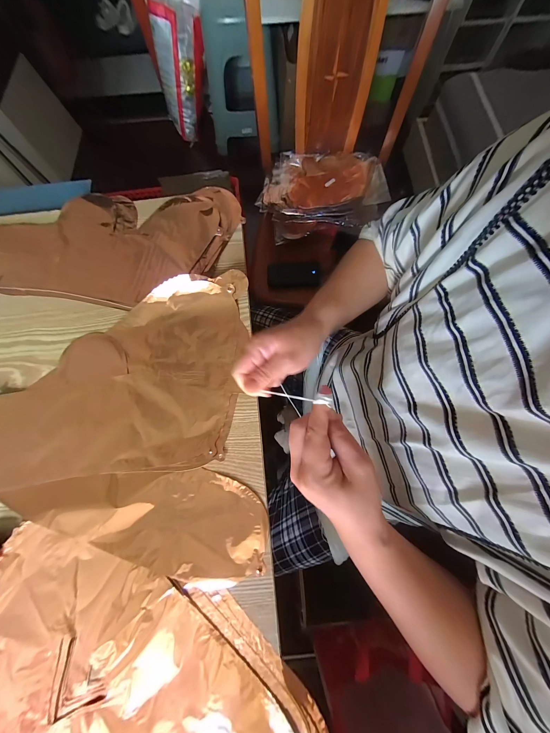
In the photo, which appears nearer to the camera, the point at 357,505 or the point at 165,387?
the point at 357,505

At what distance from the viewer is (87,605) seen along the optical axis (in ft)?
0.905

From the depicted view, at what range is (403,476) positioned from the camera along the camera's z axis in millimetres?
275

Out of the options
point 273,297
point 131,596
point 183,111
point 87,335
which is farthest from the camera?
point 183,111

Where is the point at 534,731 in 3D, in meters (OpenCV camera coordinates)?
(0.182, 0.255, 0.169)

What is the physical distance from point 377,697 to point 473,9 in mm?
3017

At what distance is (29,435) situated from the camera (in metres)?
0.329

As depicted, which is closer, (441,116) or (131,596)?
(131,596)

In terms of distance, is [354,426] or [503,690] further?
[354,426]

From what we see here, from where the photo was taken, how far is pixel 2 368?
0.361m

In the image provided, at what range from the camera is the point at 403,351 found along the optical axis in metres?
0.258

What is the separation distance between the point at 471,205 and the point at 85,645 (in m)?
0.573

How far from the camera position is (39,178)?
92.9cm

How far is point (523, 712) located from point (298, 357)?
0.311 meters

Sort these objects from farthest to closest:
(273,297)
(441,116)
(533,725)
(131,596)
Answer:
(441,116)
(273,297)
(131,596)
(533,725)

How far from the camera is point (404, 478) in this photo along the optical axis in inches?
10.72

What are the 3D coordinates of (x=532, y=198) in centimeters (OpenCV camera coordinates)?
(17.4, -11.3, 16.4)

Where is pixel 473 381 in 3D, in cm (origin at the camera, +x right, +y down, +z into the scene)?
(15.8, 1.2, 19.2)

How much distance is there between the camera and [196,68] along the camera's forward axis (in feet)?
4.699

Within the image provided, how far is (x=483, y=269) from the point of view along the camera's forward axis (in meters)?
0.194

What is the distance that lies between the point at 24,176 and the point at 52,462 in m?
1.216

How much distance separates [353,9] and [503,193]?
830 mm

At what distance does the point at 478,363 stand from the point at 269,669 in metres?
0.376
